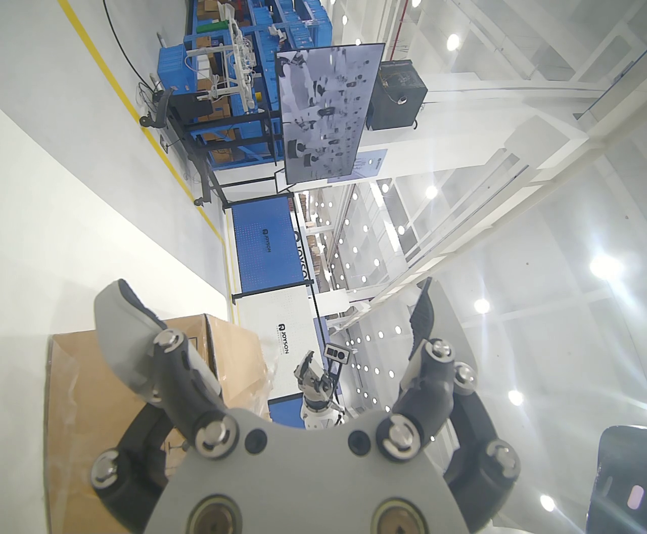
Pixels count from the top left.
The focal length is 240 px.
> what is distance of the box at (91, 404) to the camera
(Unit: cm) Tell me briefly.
The box at (91, 404) sits 20.6 cm from the camera.
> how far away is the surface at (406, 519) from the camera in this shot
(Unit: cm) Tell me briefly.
The depth of the surface at (406, 519) is 4.6 cm.
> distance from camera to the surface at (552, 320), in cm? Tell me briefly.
From where the picture was taken, the surface at (552, 320) is about 355.6 cm away.
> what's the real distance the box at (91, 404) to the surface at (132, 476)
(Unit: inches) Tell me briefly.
The distance from the box at (91, 404) to the surface at (132, 476) is 8.5 in.
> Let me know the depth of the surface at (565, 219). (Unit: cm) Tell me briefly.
The surface at (565, 219) lies at roughly 351.1 cm from the camera.
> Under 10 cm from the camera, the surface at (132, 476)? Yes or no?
yes
